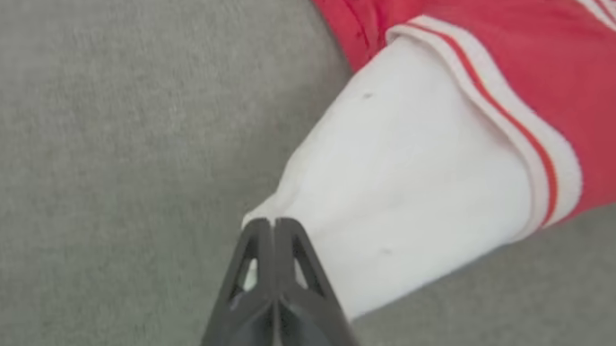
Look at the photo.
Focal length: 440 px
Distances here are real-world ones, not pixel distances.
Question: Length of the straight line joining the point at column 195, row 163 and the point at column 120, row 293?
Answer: 6 cm

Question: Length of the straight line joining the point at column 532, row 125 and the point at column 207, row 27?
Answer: 15 cm

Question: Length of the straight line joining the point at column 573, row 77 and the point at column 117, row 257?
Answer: 20 cm

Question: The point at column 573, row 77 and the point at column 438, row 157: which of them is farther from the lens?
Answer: the point at column 573, row 77

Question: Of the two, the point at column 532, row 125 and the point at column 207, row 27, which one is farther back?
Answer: the point at column 207, row 27

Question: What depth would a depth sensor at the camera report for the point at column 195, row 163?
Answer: 19 cm

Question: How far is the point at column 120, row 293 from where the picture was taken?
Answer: 17 cm

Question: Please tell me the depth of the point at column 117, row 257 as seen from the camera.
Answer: 17 cm

